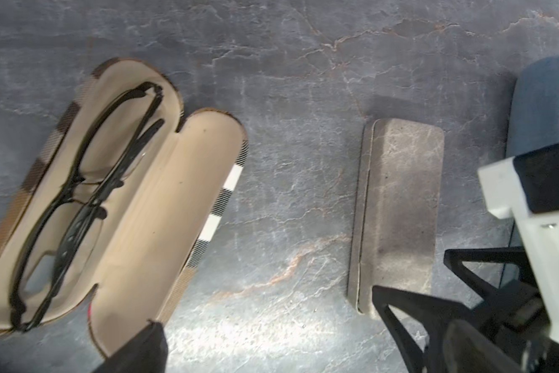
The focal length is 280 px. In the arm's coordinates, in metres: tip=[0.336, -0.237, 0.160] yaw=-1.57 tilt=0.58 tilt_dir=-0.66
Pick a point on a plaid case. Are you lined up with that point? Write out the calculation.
Plaid case: at (162, 209)
Spot straight below the gripper: (233, 241)
Error right in the image ≈ -0.050 m
Error up in the image ≈ 0.027 m
Image right, in the arm's axes = (cos(yaw), sin(yaw)) = (cos(-1.57), sin(-1.57)) = (0.001, -1.000)
Image up, in the arm's axes = (-sin(yaw), cos(yaw)) = (1.000, 0.001)
Move = error right × image right + error up × image up = -0.050 × (0.001, -1.000) + 0.027 × (1.000, 0.001) = (0.027, 0.050) m
Goal = tip + move = (0.336, -0.237) + (0.027, 0.050) = (0.363, -0.187) m
Distance to move = √(0.027² + 0.050²) = 0.057 m
Lined up (within 0.02 m)? 0.057 ≥ 0.02, so no
